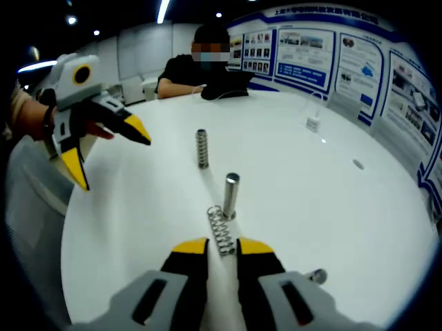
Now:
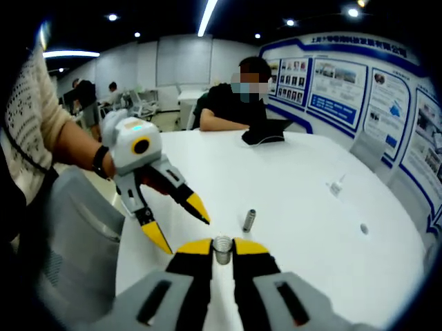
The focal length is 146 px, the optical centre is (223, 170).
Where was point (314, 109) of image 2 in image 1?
[282, 77]
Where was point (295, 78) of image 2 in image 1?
[259, 50]
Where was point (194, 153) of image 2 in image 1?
[150, 115]
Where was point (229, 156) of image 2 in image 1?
[186, 110]
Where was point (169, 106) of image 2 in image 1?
[134, 97]
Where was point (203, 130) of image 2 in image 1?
[161, 98]
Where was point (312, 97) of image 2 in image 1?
[279, 66]
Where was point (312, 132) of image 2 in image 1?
hidden
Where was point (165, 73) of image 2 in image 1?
[127, 65]
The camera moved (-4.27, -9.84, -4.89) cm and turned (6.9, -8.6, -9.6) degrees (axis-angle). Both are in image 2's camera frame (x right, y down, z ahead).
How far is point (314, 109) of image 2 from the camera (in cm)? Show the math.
Match in image 1: (282, 77)
Lens distortion: too large to triangulate
Depth by eye ≈ 210.2 cm
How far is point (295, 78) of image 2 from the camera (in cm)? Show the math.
Match in image 1: (259, 50)
Lens distortion: too large to triangulate
Depth by eye ≈ 236.8 cm
